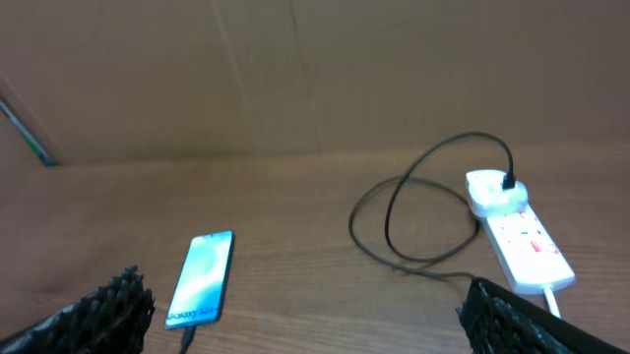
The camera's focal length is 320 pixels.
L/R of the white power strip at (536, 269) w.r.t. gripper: Right.
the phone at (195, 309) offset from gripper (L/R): Left by 15.8 centimeters.
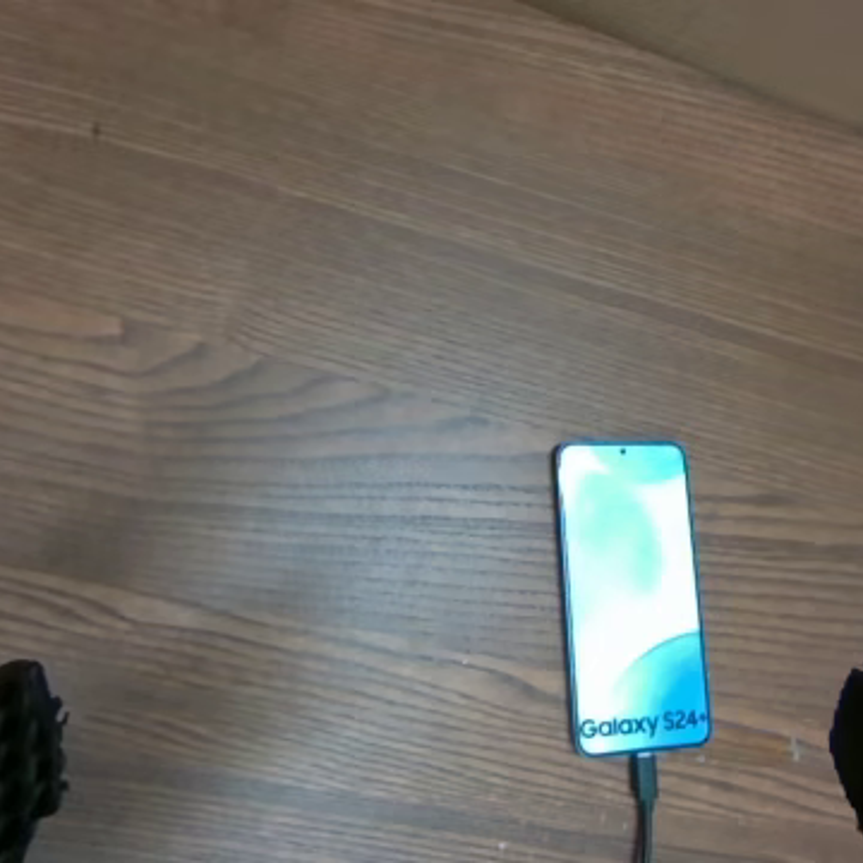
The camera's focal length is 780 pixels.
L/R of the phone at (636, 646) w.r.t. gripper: Right.
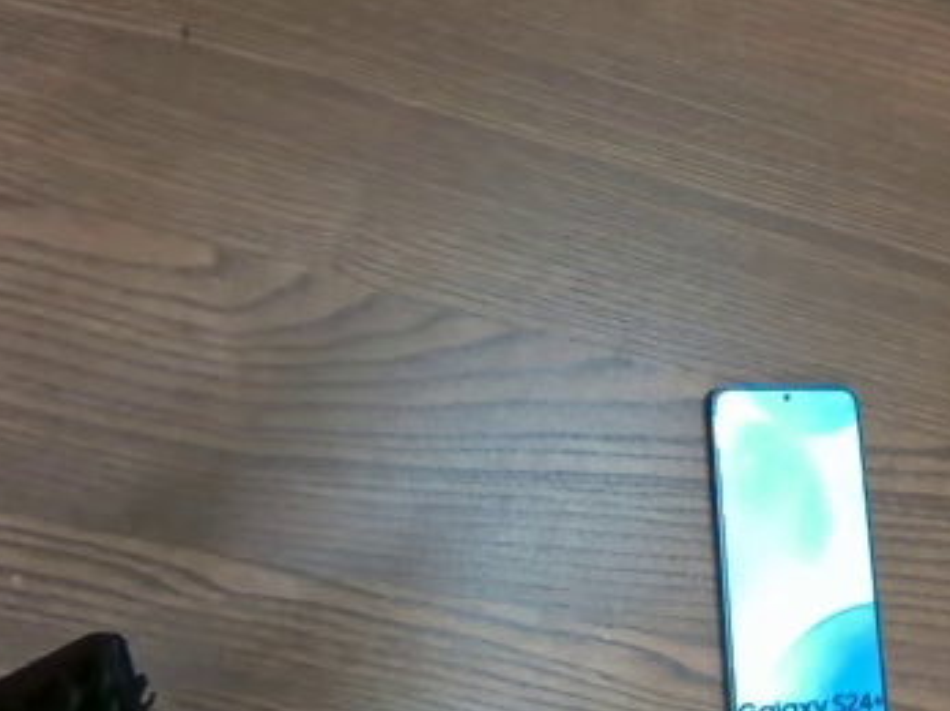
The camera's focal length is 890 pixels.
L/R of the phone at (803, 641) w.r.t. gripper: Right.
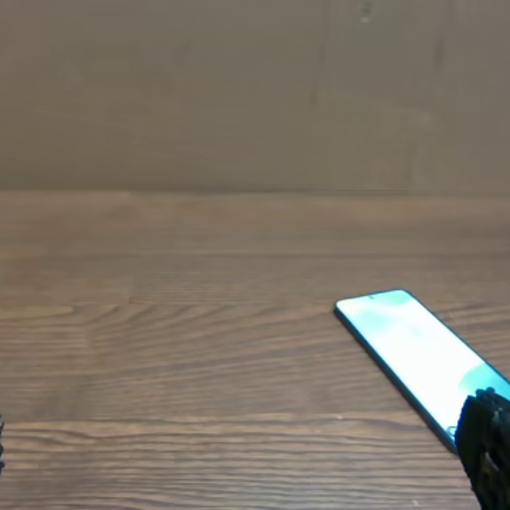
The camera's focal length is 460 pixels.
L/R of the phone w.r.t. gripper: Right.
